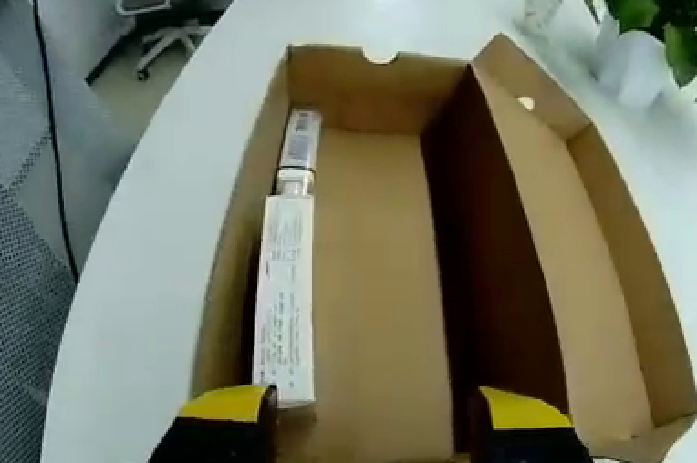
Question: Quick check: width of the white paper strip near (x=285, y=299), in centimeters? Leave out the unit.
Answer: 2.6

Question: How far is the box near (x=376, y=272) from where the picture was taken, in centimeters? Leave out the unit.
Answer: 26.6

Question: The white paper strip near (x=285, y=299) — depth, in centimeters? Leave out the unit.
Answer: 17.7

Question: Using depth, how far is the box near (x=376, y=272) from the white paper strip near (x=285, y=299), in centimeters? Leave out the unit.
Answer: 9.9

